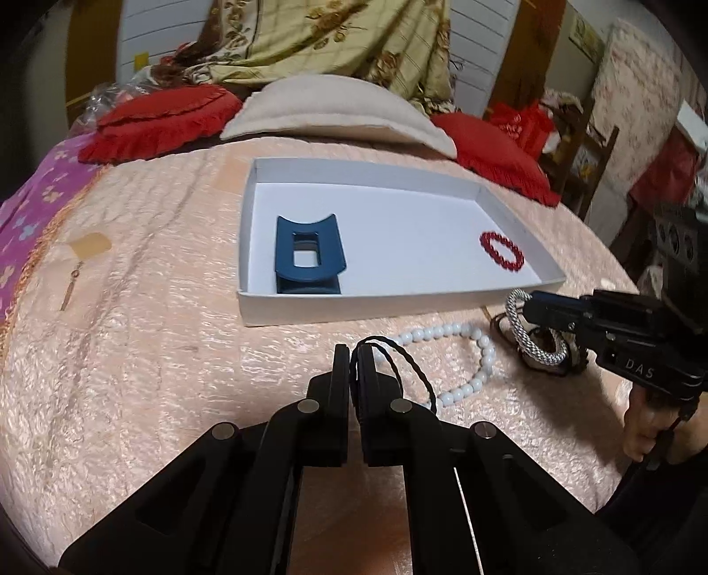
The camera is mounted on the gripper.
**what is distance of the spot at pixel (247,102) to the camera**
39.4 centimeters

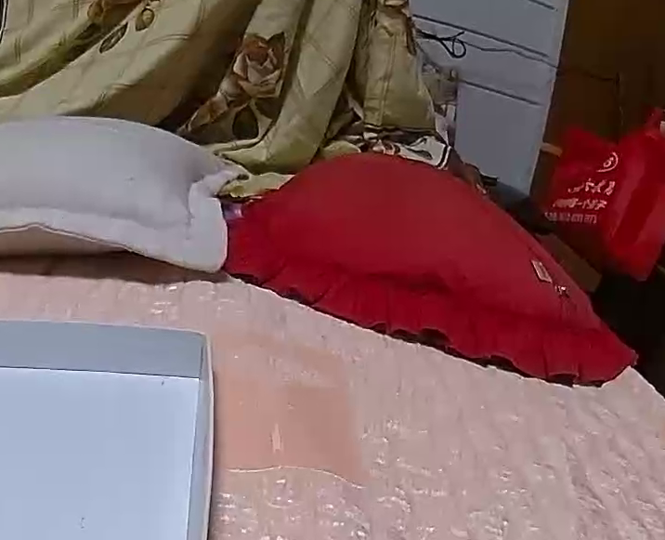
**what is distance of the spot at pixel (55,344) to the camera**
31.8 centimeters

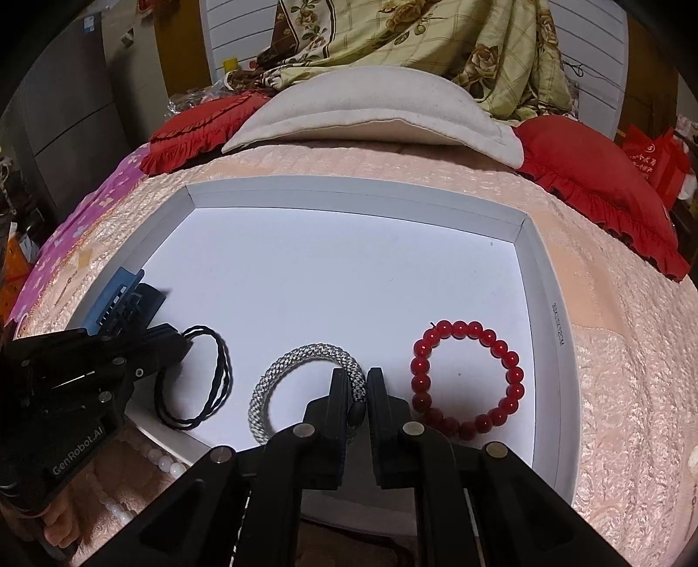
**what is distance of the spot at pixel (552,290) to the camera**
13.0 centimeters

